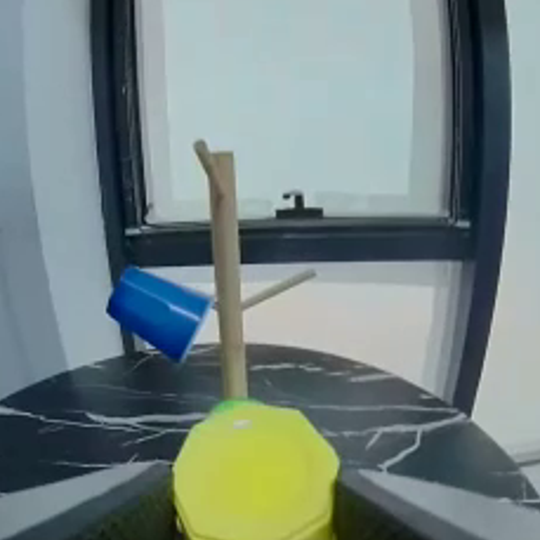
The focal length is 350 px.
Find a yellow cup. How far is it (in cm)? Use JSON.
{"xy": [260, 522], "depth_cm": 9.4}
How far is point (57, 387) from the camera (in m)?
0.574
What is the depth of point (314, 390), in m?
0.553
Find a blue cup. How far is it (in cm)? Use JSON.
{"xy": [159, 305], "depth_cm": 27.8}
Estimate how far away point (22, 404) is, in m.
0.518
